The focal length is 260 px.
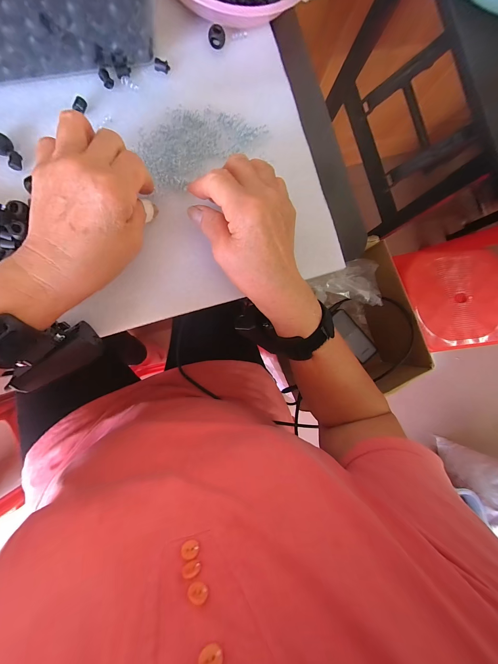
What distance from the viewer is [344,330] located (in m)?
0.580

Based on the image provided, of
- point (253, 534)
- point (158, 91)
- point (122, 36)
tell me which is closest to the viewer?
point (253, 534)

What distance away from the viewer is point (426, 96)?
32.59 inches

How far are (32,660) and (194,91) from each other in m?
0.448

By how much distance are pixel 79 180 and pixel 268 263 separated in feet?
0.462

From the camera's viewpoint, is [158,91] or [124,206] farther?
[158,91]

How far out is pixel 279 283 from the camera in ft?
0.711

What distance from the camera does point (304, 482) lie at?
21.5 centimetres

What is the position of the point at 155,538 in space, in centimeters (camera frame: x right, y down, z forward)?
(-6.7, 14.9, 18.4)

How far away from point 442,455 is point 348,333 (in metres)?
1.050

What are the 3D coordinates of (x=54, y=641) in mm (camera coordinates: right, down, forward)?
(-103, 165, 136)

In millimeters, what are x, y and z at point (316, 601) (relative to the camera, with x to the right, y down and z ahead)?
(40, 160, 151)

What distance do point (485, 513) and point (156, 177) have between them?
4.735ft

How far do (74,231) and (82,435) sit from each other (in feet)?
1.053

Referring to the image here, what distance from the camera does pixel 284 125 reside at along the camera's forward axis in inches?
11.02

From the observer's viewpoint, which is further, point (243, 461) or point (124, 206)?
point (243, 461)

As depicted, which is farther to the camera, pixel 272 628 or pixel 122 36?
pixel 122 36

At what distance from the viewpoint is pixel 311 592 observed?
15.5 centimetres

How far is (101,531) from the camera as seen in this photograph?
18.4cm

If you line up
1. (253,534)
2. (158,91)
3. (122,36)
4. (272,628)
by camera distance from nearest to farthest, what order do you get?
(272,628) < (253,534) < (122,36) < (158,91)

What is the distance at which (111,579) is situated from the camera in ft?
0.531

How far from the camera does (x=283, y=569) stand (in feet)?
0.542

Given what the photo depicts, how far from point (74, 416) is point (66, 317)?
235 mm
